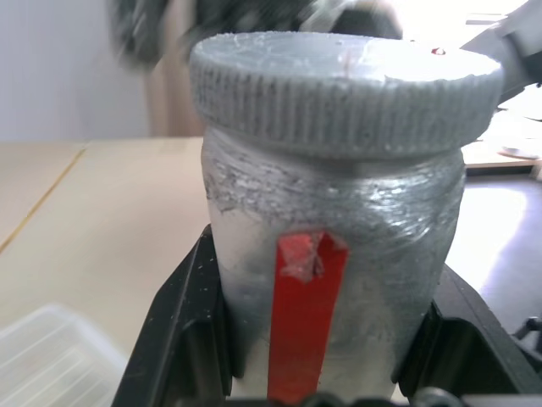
| distance from camera to the spot at pixel column 414, row 315 | 0.060 metres |
| lens-to-spot at pixel column 174, row 280 distance | 0.067 metres |
| depth to the spot at pixel column 337, row 362 | 0.060 metres |
| sensor-to-spot at pixel column 455, row 317 distance | 0.060 metres |
| the spot at pixel column 265, row 326 z-depth | 0.059 metres |
